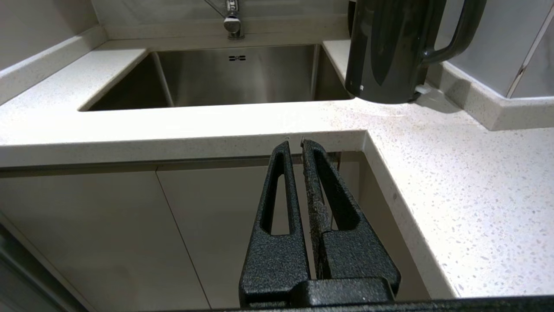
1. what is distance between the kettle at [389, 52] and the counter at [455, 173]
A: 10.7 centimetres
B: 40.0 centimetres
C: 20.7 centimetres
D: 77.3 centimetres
C
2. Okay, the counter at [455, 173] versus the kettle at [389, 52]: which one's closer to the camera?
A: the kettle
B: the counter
B
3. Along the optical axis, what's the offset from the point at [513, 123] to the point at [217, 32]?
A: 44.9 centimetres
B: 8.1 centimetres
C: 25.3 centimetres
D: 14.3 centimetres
A
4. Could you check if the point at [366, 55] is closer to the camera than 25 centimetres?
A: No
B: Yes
A
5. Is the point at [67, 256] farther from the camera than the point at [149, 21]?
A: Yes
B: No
B
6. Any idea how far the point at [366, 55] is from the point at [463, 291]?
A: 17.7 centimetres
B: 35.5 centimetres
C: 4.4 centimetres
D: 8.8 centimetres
B
